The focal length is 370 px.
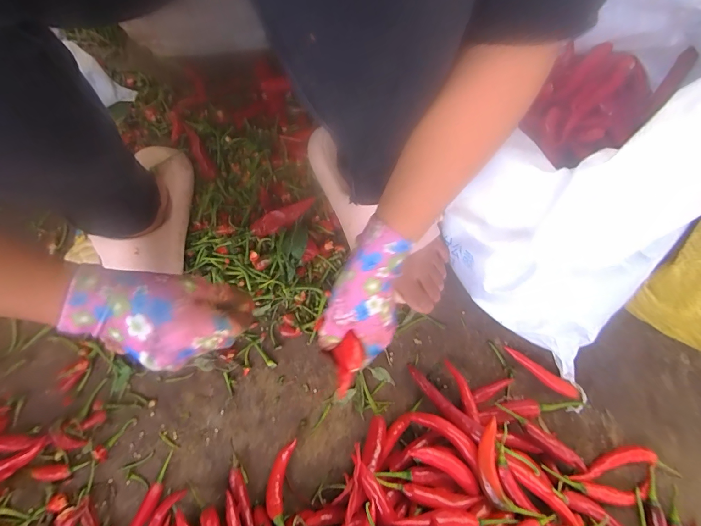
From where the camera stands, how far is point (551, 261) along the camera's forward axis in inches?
14.95

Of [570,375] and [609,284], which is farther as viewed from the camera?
[570,375]

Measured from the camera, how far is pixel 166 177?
18.59 inches

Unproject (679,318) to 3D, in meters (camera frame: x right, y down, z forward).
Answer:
(0.338, 0.057, 0.382)

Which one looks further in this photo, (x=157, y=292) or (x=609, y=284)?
(x=609, y=284)

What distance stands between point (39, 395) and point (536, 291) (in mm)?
609

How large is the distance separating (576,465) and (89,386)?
586 mm

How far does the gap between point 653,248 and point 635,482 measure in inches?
11.06

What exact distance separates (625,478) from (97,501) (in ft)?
2.044

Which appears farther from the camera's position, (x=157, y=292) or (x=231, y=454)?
(x=231, y=454)

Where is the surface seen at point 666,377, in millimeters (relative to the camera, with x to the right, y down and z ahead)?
(396, 143, 468)

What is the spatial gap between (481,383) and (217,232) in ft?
1.271

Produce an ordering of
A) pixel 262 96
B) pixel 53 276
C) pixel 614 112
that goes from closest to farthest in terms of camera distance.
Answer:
pixel 53 276, pixel 614 112, pixel 262 96

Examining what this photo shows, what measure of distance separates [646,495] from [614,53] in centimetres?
50.0

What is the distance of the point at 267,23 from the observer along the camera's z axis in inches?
6.70

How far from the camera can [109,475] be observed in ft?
1.425

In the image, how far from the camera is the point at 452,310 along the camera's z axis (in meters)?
0.484

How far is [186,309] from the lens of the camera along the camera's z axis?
0.971 feet

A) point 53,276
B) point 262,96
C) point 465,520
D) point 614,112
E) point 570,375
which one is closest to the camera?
point 53,276

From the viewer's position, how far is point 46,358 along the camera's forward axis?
1.552 feet

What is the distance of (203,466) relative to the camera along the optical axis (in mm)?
439

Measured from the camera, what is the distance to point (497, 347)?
47.4 cm

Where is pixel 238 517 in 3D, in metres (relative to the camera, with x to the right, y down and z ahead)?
(-0.122, 0.276, 0.399)
